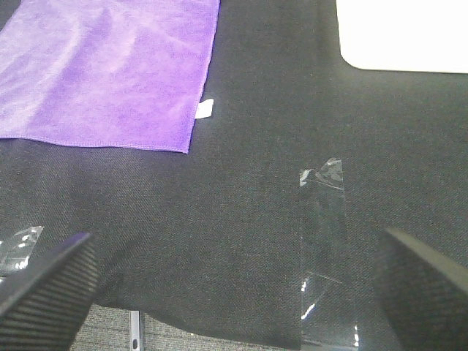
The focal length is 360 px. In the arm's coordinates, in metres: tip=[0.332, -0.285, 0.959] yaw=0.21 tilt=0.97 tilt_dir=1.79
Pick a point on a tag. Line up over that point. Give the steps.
Tag: pixel (205, 109)
Spot straight below the gripper: below the picture
Offset right in the picture ≈ -0.030 m
Offset up in the picture ≈ 0.258 m
Picture right, in the arm's axes = (cos(yaw), sin(yaw)) = (cos(0.21), sin(0.21)) = (0.978, 0.208)
Picture up, in the arm's axes = (-sin(yaw), cos(yaw)) = (-0.208, 0.978)
Move = offset right × picture right + offset up × picture up = -0.030 × (0.978, 0.208) + 0.258 × (-0.208, 0.978) = (-0.083, 0.246) m
Goal = tip + move = (0.332, -0.285) + (-0.083, 0.246) = (0.249, -0.039) m
Length of the move = √((-0.083)² + 0.246²) = 0.260 m
Already lined up (within 0.02 m)? 0.260 ≥ 0.02, so no
